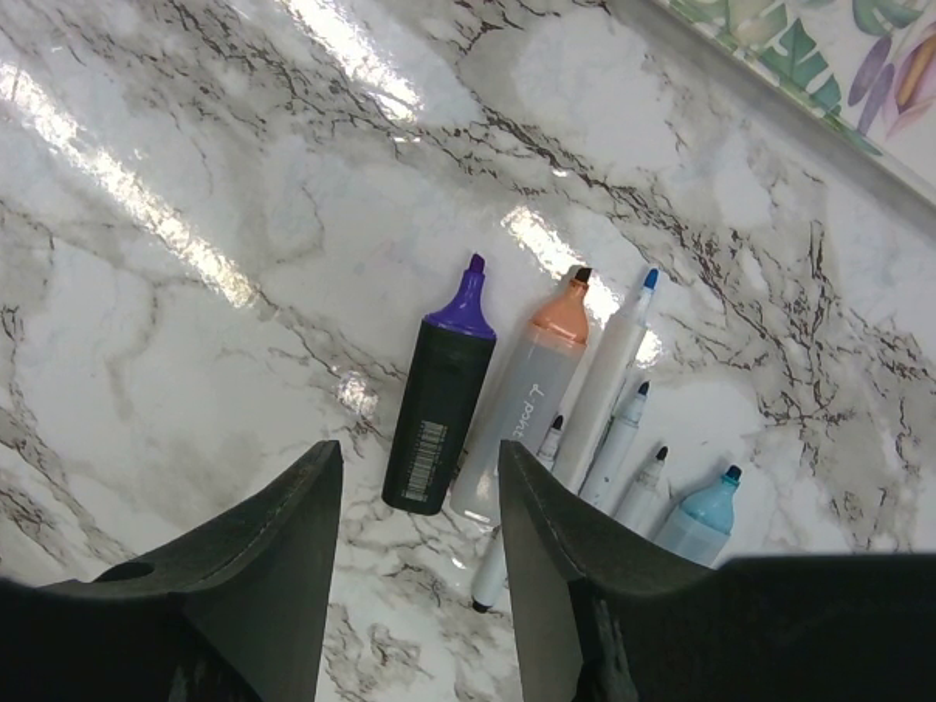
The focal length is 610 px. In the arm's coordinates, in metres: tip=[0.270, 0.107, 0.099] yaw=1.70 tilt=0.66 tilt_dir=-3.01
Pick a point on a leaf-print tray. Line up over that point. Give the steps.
Leaf-print tray: pixel (854, 61)
Spot straight below the gripper: (426, 389)
Gap right in the image: about 0.144 m
Gap up in the image: about 0.110 m
Image right, in the arm's axes = (cos(yaw), sin(yaw)) = (cos(1.70), sin(1.70)) = (-0.129, 0.992)
Image up, in the arm's axes = (-sin(yaw), cos(yaw)) = (-0.992, -0.129)
Move = gap right * image right + gap up * image up = 0.144 * (-0.129, 0.992) + 0.110 * (-0.992, -0.129) = (-0.128, 0.129) m
New position = tip + move = (0.270, 0.107) + (-0.128, 0.129) = (0.142, 0.236) m
Distance to move = sqrt((-0.128)^2 + 0.129^2) = 0.182 m
Lined up before the move (within 0.02 m)? 0.182 >= 0.02, so no
